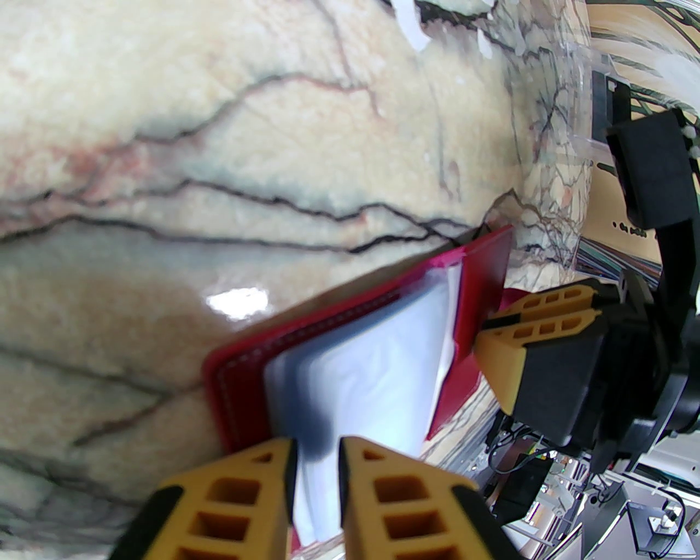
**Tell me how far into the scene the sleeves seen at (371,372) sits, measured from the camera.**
Relative to the camera, the sleeves seen at (371,372) sit at a depth of 9cm.

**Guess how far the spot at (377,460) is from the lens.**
The spot at (377,460) has a depth from the camera of 7cm.

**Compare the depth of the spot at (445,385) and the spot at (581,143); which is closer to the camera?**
Of the spot at (581,143) and the spot at (445,385), the one nearer the lens is the spot at (445,385).

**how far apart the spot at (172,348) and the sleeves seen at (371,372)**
Measured in 3D, the distance from the spot at (172,348) to the sleeves seen at (371,372) is 5cm.

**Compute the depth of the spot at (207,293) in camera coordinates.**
The camera depth at the spot at (207,293) is 7cm.

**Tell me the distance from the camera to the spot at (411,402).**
The distance between the lens and the spot at (411,402) is 12cm.

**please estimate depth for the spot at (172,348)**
The spot at (172,348) sits 7cm from the camera.

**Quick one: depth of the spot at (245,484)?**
The distance between the lens and the spot at (245,484) is 7cm.

